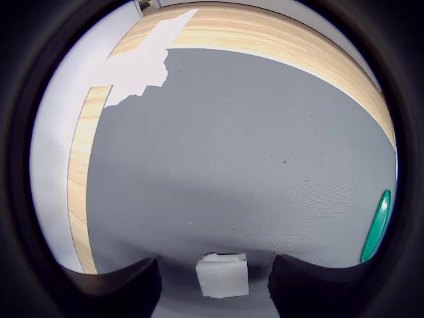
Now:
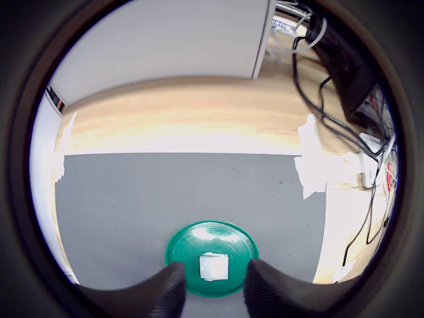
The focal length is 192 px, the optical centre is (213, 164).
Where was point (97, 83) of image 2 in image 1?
out of view
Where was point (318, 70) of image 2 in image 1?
out of view
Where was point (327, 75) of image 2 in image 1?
out of view
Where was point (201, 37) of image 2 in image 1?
out of view
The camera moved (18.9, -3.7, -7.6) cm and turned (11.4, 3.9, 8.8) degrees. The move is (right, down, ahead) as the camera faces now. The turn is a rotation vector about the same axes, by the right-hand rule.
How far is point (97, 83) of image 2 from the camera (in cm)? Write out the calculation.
In image 1: out of view, so can't triangulate
Depth by eye ≈ 17.8 cm
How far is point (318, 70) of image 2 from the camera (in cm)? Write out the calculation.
In image 1: out of view, so can't triangulate
Depth by eye ≈ 20.8 cm
